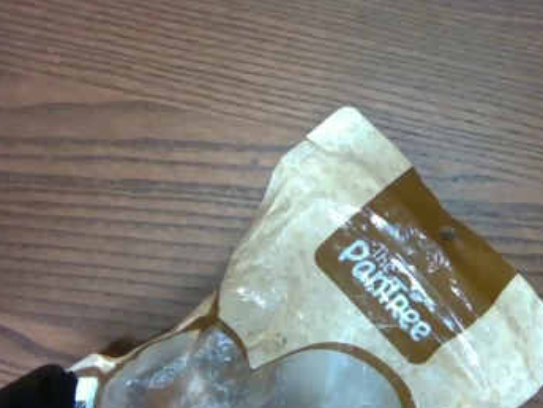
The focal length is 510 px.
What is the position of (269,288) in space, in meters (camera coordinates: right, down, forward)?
(0.000, 0.036, 0.220)

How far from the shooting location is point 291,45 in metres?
0.263

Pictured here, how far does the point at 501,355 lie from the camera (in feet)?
0.690

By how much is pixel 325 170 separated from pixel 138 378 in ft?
0.396

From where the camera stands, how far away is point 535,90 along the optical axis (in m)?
0.245

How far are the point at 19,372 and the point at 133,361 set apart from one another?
7.5 centimetres

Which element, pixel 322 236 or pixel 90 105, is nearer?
pixel 322 236

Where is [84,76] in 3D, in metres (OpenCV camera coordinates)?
(-0.093, -0.065, 0.276)

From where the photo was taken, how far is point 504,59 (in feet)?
0.815

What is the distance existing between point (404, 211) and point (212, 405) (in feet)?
0.381

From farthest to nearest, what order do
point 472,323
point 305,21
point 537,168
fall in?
1. point 305,21
2. point 537,168
3. point 472,323

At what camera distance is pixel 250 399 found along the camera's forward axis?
8.65 inches

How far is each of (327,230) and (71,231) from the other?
13.3cm

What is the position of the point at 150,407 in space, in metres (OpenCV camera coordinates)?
(-0.050, 0.086, 0.225)

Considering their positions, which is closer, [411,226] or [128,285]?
[411,226]

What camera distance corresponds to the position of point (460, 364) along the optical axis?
21.3 centimetres

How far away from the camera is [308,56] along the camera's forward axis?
0.261 metres

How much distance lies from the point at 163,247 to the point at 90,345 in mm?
59

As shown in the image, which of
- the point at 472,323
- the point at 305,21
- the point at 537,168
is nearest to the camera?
the point at 472,323

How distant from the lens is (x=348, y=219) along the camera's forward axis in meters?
0.218

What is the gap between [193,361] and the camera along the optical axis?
0.222 m

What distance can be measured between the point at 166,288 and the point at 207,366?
0.056m
